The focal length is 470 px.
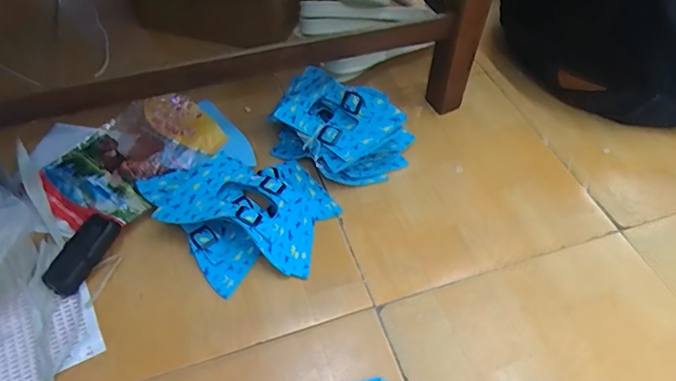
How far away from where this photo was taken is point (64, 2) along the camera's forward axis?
1050 mm

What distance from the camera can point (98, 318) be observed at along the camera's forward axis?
23.24 inches

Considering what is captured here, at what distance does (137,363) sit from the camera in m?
0.562

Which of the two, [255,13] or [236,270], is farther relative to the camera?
[255,13]

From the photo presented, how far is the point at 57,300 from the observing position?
596mm

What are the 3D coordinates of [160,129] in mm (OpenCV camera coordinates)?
(-279, -96, 738)

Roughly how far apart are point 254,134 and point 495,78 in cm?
48.2

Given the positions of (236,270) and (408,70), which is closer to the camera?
(236,270)

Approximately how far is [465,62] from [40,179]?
690mm

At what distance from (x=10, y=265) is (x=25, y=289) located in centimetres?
3.9

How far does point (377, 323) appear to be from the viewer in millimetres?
602

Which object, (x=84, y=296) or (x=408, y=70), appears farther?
(x=408, y=70)

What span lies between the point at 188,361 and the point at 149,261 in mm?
152

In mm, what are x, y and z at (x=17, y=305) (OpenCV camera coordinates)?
(-402, 143, 588)

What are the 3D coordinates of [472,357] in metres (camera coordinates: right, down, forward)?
(0.166, 0.205, 0.579)

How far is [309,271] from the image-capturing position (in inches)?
25.32

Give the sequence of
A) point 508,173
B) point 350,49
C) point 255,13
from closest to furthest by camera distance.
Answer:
point 350,49 < point 508,173 < point 255,13

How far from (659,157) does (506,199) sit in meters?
0.295

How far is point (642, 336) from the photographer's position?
600 millimetres

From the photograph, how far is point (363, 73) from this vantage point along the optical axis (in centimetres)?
90.8

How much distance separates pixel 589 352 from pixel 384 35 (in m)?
0.510

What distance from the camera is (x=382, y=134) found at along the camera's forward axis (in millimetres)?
692

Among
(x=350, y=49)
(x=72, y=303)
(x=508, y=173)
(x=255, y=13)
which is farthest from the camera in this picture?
(x=255, y=13)
